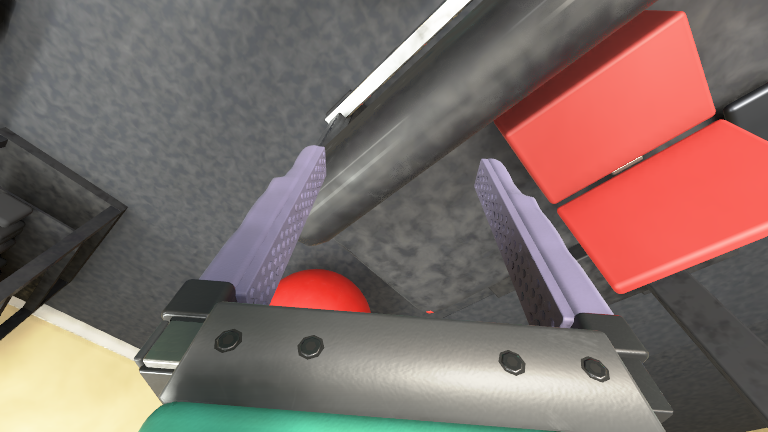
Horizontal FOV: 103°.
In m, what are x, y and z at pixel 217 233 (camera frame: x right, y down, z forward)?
(-0.993, 0.104, 1.843)

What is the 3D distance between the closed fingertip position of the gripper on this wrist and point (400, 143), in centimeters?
31.1

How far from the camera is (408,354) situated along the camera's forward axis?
0.186ft

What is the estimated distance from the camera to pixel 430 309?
909 mm

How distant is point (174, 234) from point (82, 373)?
4.895 ft

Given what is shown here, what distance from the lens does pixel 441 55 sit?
0.439 metres

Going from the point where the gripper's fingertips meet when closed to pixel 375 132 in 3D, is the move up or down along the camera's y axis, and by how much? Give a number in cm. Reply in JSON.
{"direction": "up", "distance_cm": 10.2}

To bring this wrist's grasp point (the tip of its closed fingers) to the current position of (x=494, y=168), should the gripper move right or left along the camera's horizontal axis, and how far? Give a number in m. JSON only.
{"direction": "right", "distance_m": 0.044}

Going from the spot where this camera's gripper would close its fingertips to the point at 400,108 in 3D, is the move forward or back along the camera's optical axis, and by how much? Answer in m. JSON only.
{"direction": "forward", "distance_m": 0.290}

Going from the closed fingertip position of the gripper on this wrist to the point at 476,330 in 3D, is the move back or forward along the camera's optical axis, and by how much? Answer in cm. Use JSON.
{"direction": "back", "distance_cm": 10.4}

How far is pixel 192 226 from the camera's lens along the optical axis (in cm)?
182.2

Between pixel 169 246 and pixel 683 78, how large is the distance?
2.334 m

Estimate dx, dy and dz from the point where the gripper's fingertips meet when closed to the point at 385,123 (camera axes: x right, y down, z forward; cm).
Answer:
(-0.7, -11.4, 30.2)

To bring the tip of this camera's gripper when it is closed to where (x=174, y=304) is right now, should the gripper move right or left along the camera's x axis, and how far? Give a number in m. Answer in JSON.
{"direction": "left", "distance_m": 0.058}

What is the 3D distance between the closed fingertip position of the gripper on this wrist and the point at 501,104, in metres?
0.333

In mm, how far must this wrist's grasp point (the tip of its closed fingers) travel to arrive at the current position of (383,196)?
371

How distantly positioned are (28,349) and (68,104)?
189.8 cm

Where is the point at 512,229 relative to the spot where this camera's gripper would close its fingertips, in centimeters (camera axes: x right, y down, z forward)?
(3.8, 3.1, -5.2)

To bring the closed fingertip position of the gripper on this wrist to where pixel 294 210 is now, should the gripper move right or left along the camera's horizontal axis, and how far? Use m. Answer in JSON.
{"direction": "left", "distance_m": 0.043}

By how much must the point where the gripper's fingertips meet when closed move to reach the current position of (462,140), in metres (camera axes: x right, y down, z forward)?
(0.112, -0.091, 0.313)
